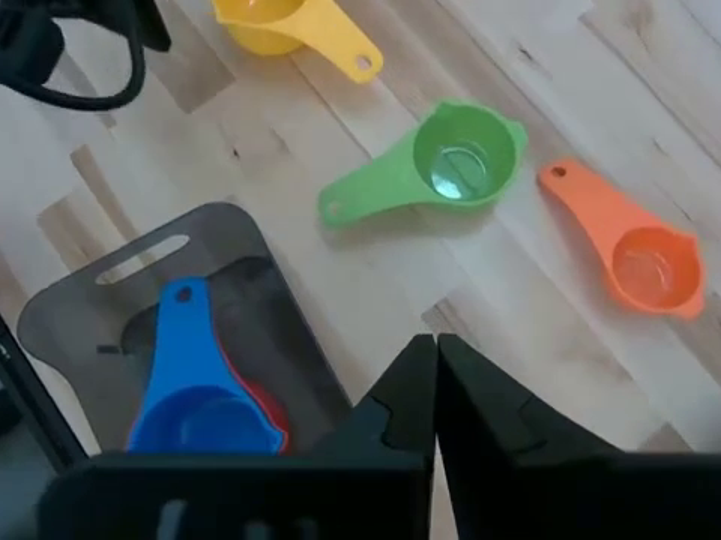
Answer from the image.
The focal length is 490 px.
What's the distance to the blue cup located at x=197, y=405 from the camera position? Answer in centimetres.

30.1

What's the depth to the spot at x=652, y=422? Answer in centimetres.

30.7

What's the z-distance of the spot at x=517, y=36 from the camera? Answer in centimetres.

37.1

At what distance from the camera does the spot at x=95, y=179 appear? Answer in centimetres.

36.9

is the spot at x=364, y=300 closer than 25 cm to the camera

no

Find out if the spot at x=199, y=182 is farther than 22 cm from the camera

yes

